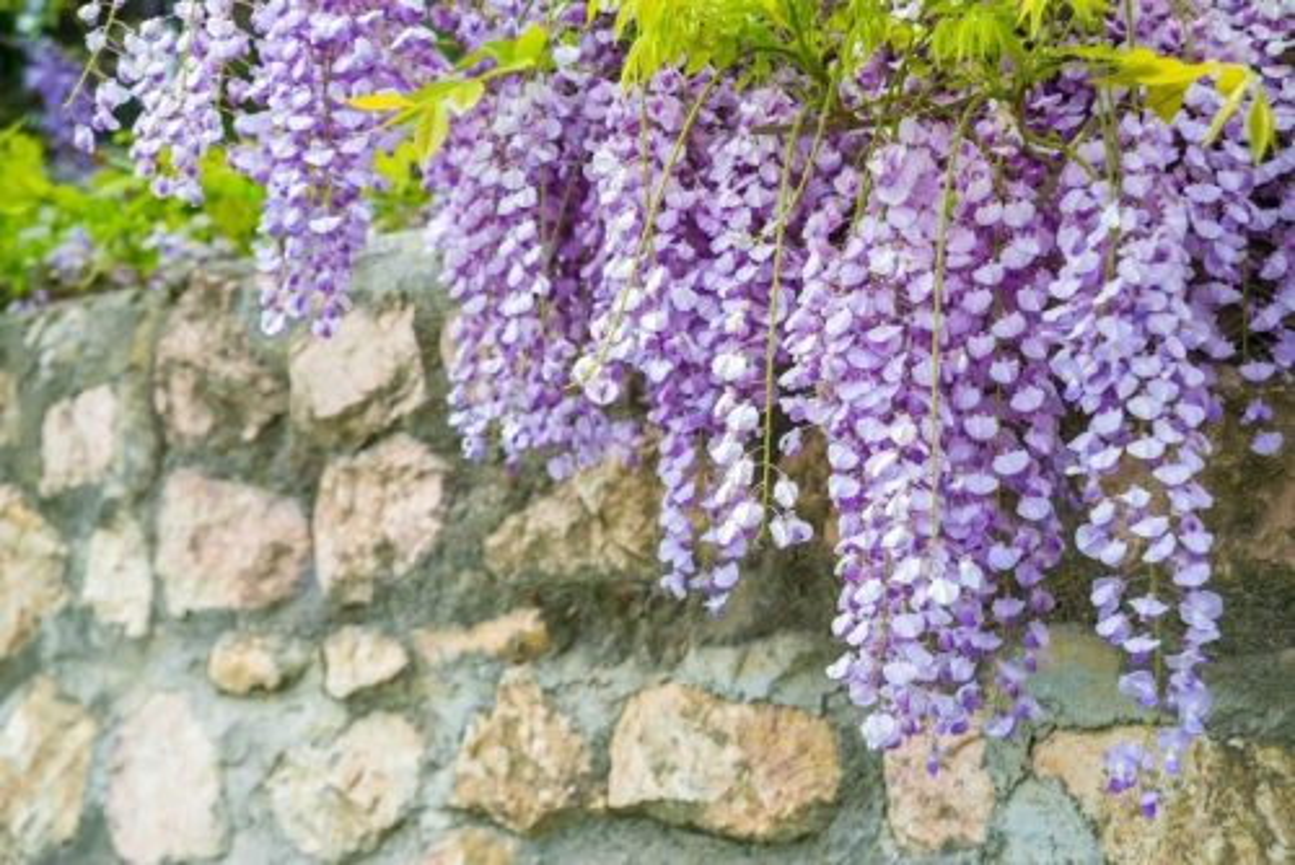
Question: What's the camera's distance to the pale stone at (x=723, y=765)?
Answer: 219.3 centimeters.

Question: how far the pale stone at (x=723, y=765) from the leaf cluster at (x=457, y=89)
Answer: 67.6 centimeters.

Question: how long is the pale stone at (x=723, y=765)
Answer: 19.2 centimeters.

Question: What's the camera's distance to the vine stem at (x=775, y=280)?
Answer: 181.7 centimeters.

